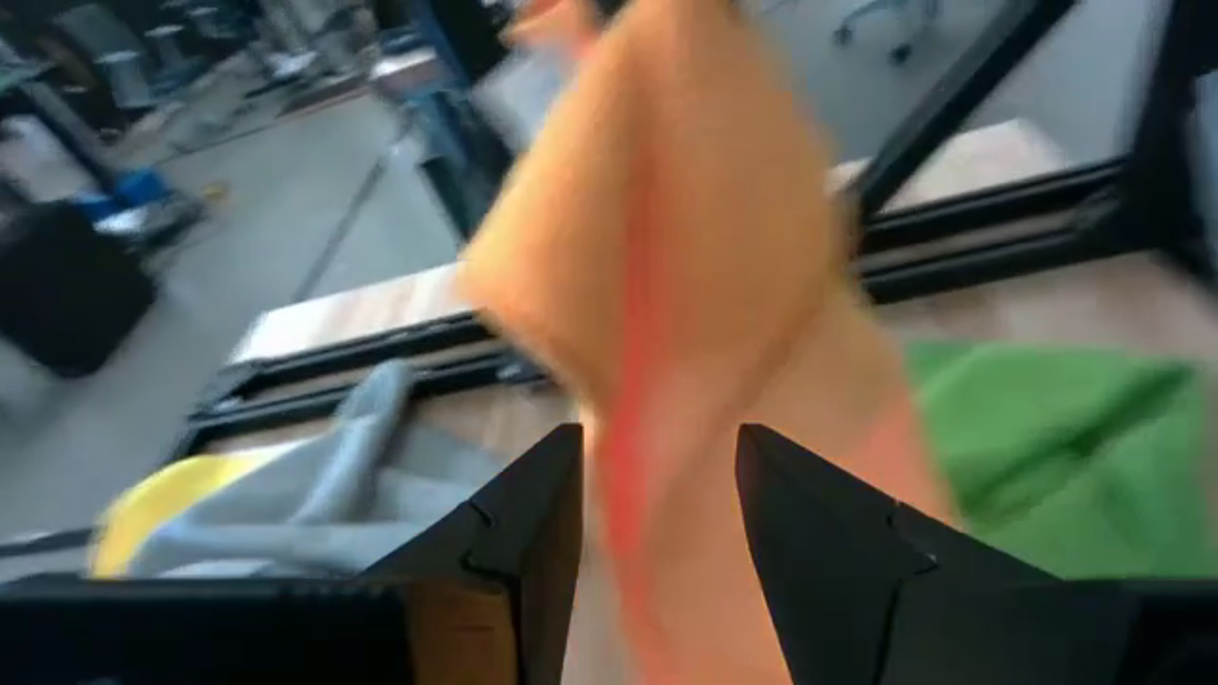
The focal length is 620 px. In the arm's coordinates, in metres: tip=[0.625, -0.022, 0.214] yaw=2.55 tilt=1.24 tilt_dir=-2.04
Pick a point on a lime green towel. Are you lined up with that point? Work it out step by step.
Lime green towel: at (1068, 427)
Spot straight below the gripper: below the picture
Offset right in the picture ≈ 0.149 m
Offset up in the picture ≈ 0.122 m
Picture right, in the arm's axes = (cos(yaw), sin(yaw)) = (cos(2.55), sin(2.55)) = (-0.830, 0.558)
Picture up, in the arm's axes = (-sin(yaw), cos(yaw)) = (-0.558, -0.830)
Move = offset right × picture right + offset up × picture up = 0.149 × (-0.830, 0.558) + 0.122 × (-0.558, -0.830) = (-0.192, -0.018) m
New position = tip + move = (0.625, -0.022) + (-0.192, -0.018) = (0.433, -0.040) m
Distance to move = √((-0.192)² + (-0.018)²) = 0.193 m
Lined up (within 0.02 m)? 0.193 ≥ 0.02, so no
